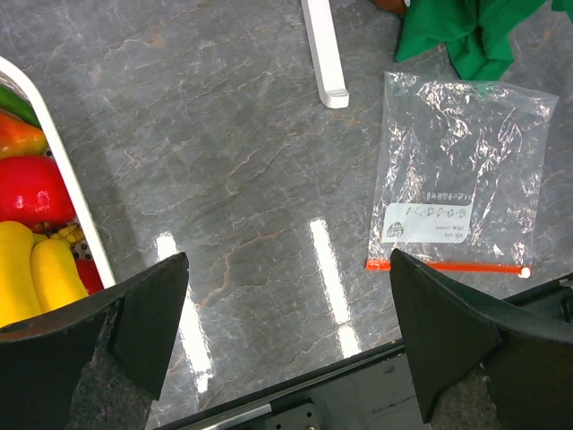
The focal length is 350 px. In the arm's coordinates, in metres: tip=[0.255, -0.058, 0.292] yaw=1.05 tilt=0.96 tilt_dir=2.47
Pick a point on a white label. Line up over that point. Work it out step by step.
White label: at (408, 221)
Going straight down, the gripper lands at: (242, 246)
Error right in the picture ~ 0.225 m
Error up in the picture ~ 0.030 m
Picture right, in the arm's axes = (cos(yaw), sin(yaw)) = (cos(1.05), sin(1.05)) = (0.498, 0.867)
Picture up, in the arm's axes = (-sin(yaw), cos(yaw)) = (-0.867, 0.498)
Move = error right * picture right + error up * picture up = 0.225 * (0.498, 0.867) + 0.030 * (-0.867, 0.498) = (0.086, 0.210) m
Goal = tip + move = (0.255, -0.058) + (0.086, 0.210) = (0.341, 0.152) m
Distance to move = sqrt(0.086**2 + 0.210**2) = 0.227 m
Lined up before moving (within 0.02 m)? 0.227 >= 0.02, so no
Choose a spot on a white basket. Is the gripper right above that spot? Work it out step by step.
White basket: at (27, 91)
Going straight down, the gripper lands at: (242, 246)
Error right in the picture ~ -0.191 m
Error up in the picture ~ 0.137 m
Picture right, in the arm's axes = (cos(yaw), sin(yaw)) = (cos(1.05), sin(1.05)) = (0.498, 0.867)
Picture up, in the arm's axes = (-sin(yaw), cos(yaw)) = (-0.867, 0.498)
Move = error right * picture right + error up * picture up = -0.191 * (0.498, 0.867) + 0.137 * (-0.867, 0.498) = (-0.214, -0.097) m
Goal = tip + move = (0.255, -0.058) + (-0.214, -0.097) = (0.041, -0.155) m
Distance to move = sqrt((-0.214)**2 + (-0.097)**2) = 0.235 m
Lined up (within 0.02 m)? 0.235 >= 0.02, so no
